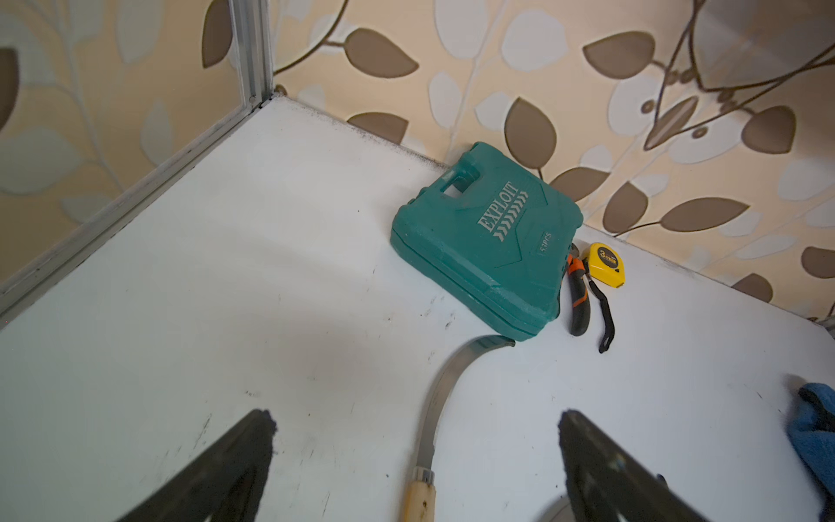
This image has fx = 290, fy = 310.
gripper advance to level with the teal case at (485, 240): 23.3 centimetres.
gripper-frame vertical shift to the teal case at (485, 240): Down by 3.9 centimetres.
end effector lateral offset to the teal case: Right by 7.6 centimetres.
